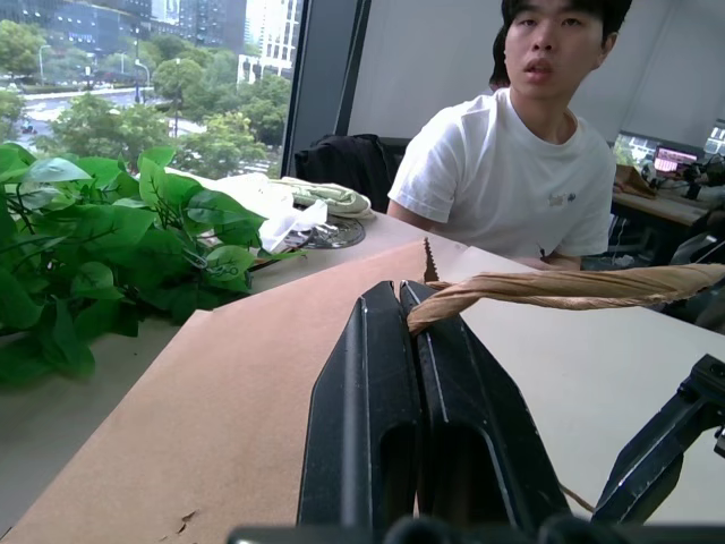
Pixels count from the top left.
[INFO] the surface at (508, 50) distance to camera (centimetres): 82.3
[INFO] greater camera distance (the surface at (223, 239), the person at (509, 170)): person at (509, 170)
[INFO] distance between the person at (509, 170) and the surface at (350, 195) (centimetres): 33.0
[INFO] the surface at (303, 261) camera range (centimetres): 56.2
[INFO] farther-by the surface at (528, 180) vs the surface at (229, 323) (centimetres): 65.3
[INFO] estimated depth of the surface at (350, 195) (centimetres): 74.2
